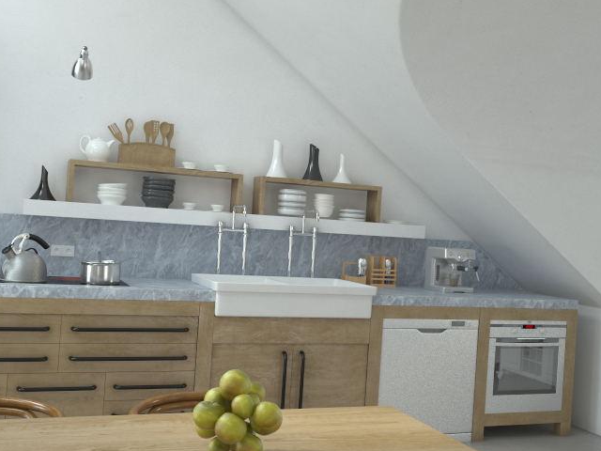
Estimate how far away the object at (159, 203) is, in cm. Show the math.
Opposite edges: (142, 199), (173, 200)
Physical size ≈ 20.5 cm
Size in the image = √((173 - 142)² + (200 - 199)²) = 31 px
Focal length ≈ 830 px
Distance = focal length × physical size / size in the image = 830 × 20.5 / 31 = 548.9 cm
